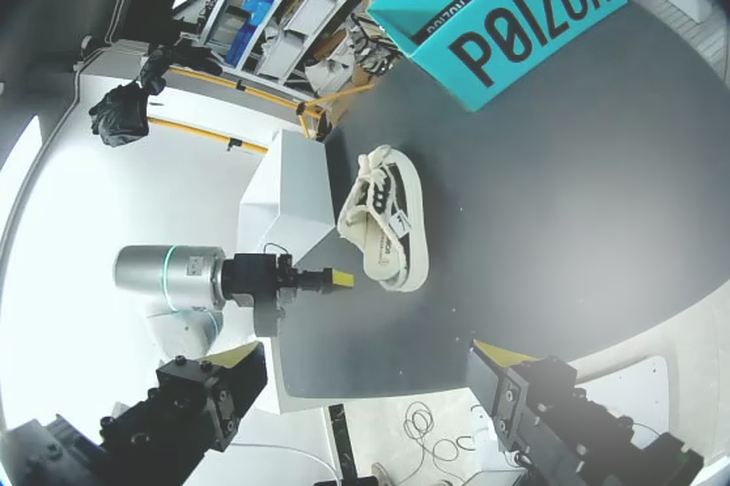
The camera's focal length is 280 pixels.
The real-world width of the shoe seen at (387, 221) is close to 13.8 centimeters.
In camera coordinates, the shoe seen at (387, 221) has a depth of 39.2 centimeters.
